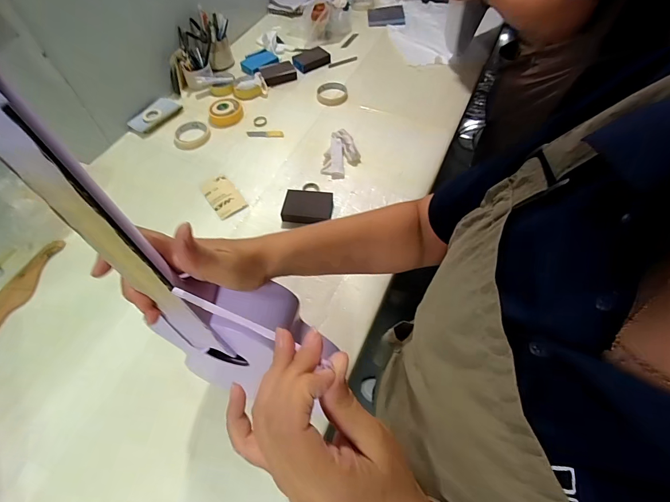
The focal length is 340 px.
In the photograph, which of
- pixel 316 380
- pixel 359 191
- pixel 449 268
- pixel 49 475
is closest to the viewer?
pixel 316 380

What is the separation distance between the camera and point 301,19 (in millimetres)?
1107

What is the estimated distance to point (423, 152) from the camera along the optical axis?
80.5 centimetres

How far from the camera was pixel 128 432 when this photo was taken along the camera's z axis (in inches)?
19.16

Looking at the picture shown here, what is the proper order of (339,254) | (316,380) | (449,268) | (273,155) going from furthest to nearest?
(273,155), (339,254), (449,268), (316,380)

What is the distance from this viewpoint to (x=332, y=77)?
95.9cm

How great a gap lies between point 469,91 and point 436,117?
13.1 cm

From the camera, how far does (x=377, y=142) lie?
0.817 meters

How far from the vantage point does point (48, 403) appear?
0.509m

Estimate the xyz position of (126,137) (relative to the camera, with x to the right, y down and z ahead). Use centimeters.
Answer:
(-54.4, -29.5, 85.5)

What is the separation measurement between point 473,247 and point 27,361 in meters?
0.713

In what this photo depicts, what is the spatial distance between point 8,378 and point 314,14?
114.8 centimetres

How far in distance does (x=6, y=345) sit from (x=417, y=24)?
1292 mm

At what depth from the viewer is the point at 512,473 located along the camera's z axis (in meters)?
0.184

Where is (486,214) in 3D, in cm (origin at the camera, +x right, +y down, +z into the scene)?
(11.2, -2.7, 26.6)

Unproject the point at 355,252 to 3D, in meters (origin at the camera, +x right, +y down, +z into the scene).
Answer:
(0.019, 0.002, 0.348)

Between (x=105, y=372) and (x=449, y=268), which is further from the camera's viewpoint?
(x=105, y=372)

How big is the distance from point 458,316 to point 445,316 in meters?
0.013

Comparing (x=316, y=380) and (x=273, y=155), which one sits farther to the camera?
(x=273, y=155)

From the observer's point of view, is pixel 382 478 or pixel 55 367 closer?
pixel 382 478

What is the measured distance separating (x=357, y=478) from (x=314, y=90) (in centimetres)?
93.9

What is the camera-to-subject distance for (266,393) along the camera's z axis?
190mm

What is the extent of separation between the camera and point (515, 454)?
18.5cm
